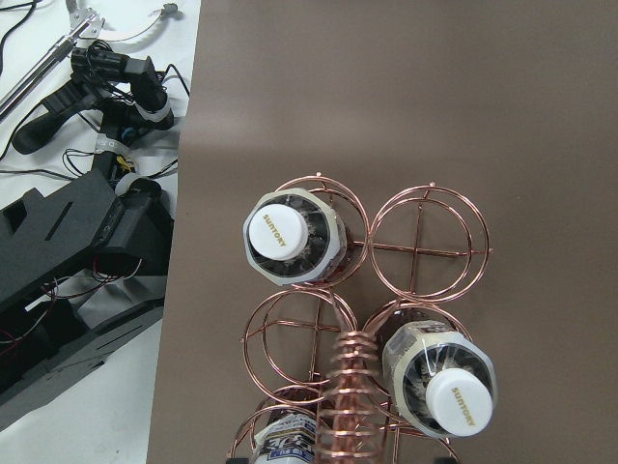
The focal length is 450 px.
viewer distance to the spot at pixel (x=547, y=231) (centimeters) ... 43.2
depth at the spot at pixel (x=101, y=36) (centimeters) ... 61.7
further back: the spot at pixel (x=278, y=273) or the spot at pixel (x=522, y=373) ... spot at pixel (x=522, y=373)
line length the spot at pixel (x=198, y=101) to the spot at pixel (x=547, y=231) (centimeters) ... 38.1
the spot at pixel (x=434, y=267) camera distance (centimeters) ... 44.4
point-to-point distance the spot at pixel (x=580, y=123)–the spot at pixel (x=434, y=267) (centimeters) ... 19.8
